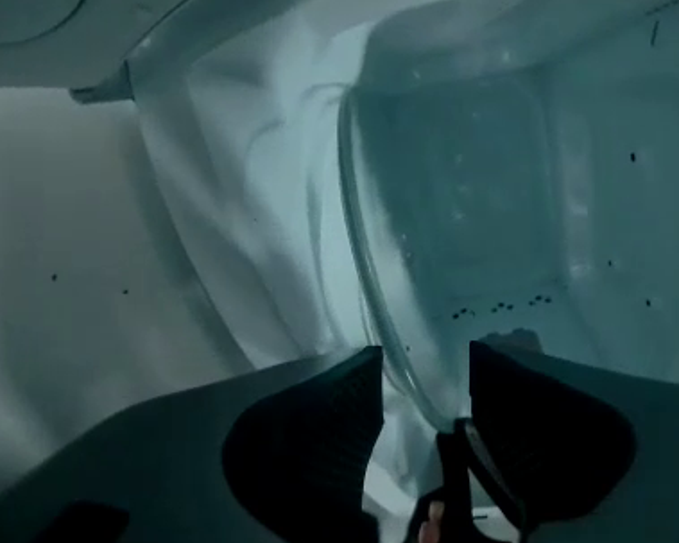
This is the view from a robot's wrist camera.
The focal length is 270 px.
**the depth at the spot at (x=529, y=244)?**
About 0.252 meters

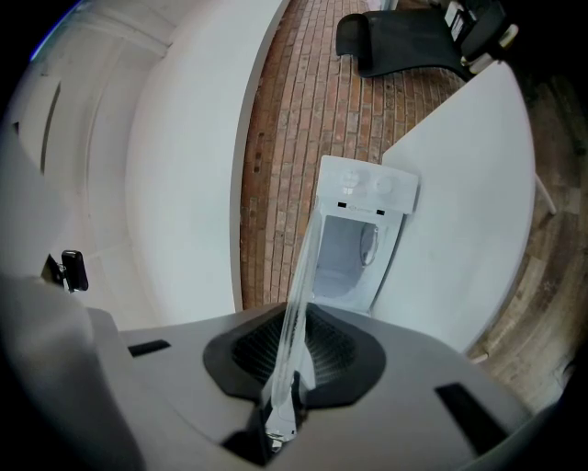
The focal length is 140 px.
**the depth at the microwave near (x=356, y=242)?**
About 0.593 meters

